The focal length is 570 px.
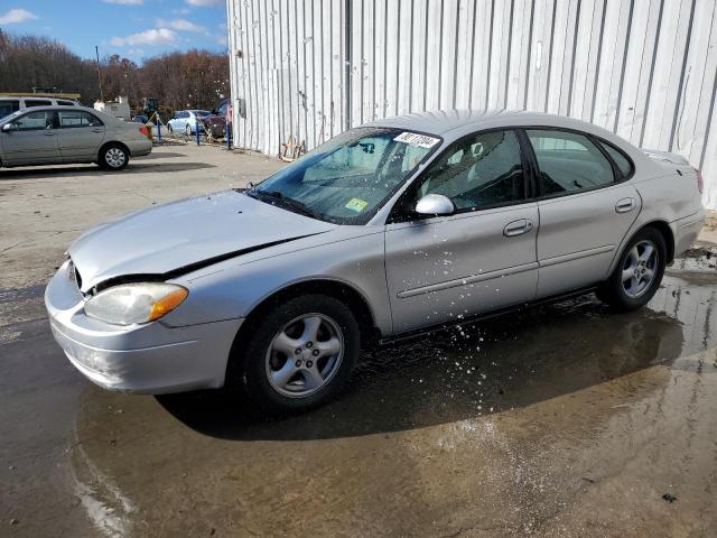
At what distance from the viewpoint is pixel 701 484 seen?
2504 mm

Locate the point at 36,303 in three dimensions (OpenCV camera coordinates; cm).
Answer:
(-270, 29, 477)

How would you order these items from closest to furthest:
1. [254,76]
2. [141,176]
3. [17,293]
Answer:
1. [17,293]
2. [141,176]
3. [254,76]

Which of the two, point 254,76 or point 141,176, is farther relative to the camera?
point 254,76

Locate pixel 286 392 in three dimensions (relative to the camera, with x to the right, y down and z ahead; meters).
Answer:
(-0.37, 0.64, 2.93)

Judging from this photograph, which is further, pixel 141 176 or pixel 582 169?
pixel 141 176

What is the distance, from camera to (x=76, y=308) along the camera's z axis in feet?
9.18

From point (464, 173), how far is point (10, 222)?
6998 millimetres

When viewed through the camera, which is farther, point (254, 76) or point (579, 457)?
point (254, 76)

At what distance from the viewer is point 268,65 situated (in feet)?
51.1

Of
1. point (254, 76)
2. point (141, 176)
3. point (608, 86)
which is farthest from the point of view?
point (254, 76)

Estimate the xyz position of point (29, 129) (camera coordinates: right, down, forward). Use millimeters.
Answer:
(-7184, -3047, 12461)

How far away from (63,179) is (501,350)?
11.2m

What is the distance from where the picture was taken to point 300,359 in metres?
2.94

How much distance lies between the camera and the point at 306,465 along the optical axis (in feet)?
8.69

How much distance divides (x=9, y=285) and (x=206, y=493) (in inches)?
152

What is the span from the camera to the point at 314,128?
1390 centimetres

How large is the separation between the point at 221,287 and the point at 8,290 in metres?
3.48

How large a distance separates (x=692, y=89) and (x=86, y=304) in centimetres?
739

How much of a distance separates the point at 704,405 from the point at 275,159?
46.1 ft

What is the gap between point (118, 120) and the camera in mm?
13523

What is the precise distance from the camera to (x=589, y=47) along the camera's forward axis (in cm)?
784

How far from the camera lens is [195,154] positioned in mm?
18984
